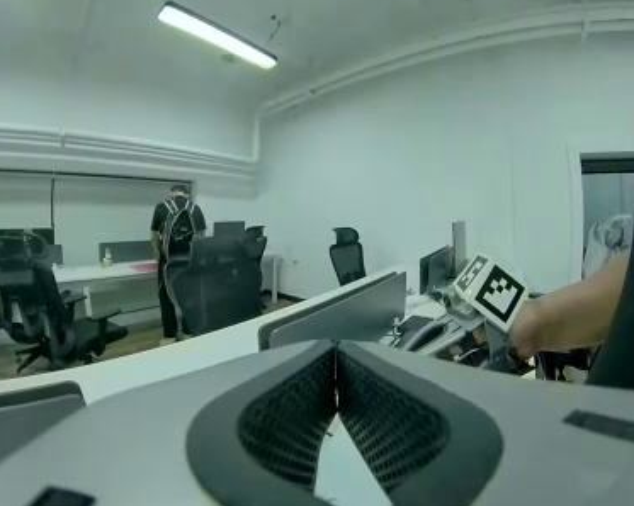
Please give distance of the surface at x=113, y=274 from the surface at x=293, y=240. [m] -> About 2.29 m.
Between the surface at x=391, y=140 and the surface at x=490, y=236, what's the distance, in m? -> About 1.46 m.
Does the surface at x=160, y=82 fall at a range of less than 1.8 m from the camera? (Y/N) -> N.
Could you estimate how far the surface at x=104, y=243 is from the camera, in m? -> About 2.51 m.
How distant is the surface at x=398, y=241 from the surface at x=104, y=243, in m? -> About 3.31 m.
